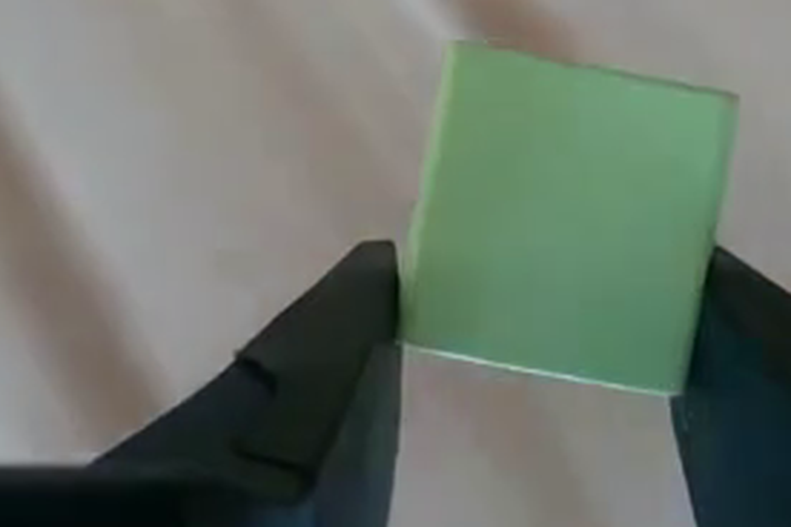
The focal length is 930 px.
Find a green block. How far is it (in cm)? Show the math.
Pixel: (577, 150)
Endpoints: (535, 369), (595, 69)
Apparent size = √((595 − 535)² + (369 − 69)²) = 306 px
Real size ≈ 3.0 cm
Distance from the camera = focal length × real size / apparent size = 930 × 3.0 / 306 = 9.1 cm
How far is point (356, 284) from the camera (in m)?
0.09
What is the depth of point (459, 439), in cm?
17.6
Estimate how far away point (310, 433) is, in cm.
6.4
